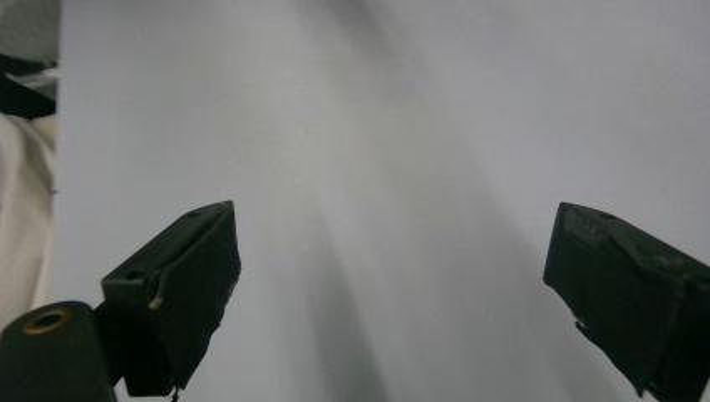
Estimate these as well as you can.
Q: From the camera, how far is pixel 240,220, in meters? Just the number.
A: 0.193
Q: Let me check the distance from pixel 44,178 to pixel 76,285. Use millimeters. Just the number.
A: 106
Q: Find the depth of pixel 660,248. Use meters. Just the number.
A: 0.069
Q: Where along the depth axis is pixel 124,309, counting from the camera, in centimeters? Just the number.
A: 6.2
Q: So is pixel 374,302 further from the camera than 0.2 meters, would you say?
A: No
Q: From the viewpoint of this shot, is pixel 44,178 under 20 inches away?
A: Yes
